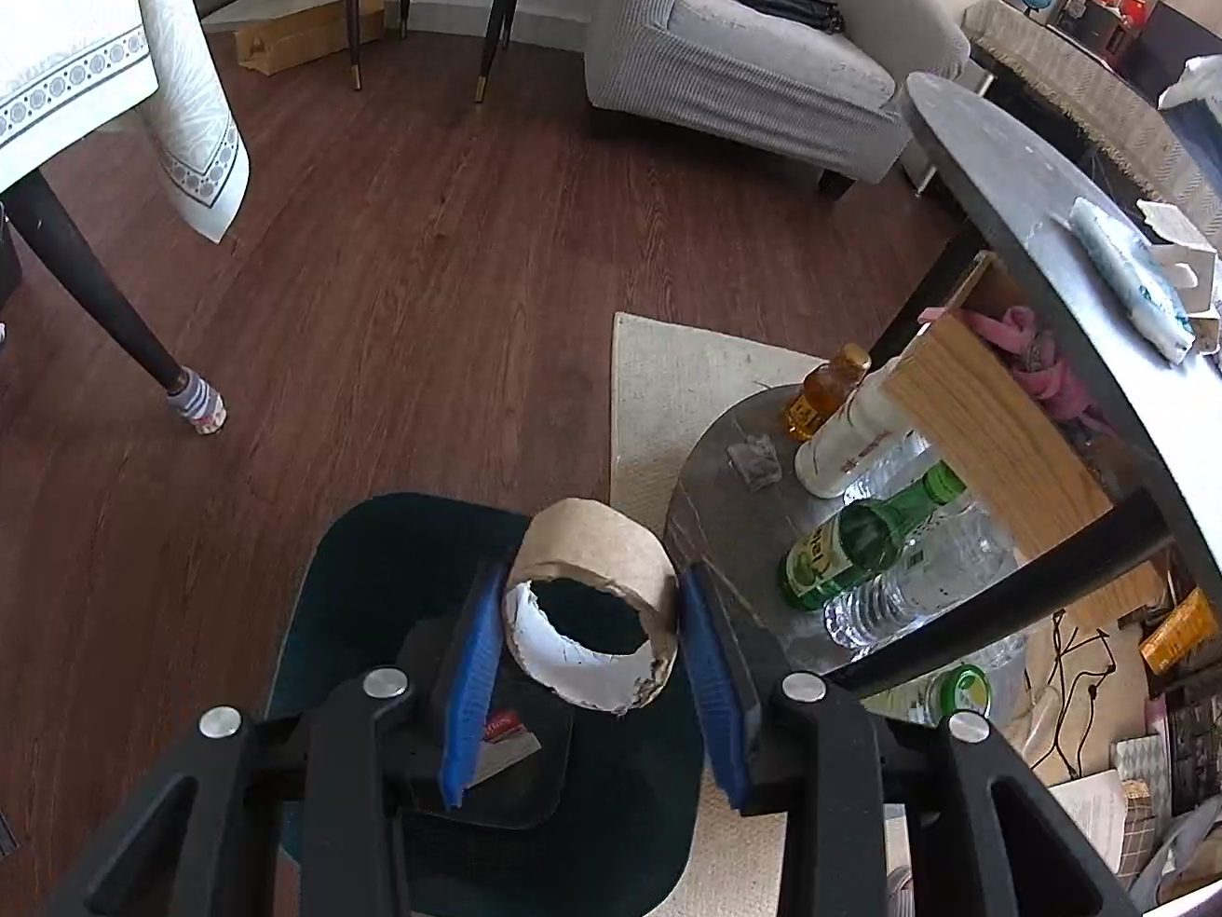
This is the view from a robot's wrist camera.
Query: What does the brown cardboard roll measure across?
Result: 3.6 cm
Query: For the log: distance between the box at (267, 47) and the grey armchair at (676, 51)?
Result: 111.7 cm
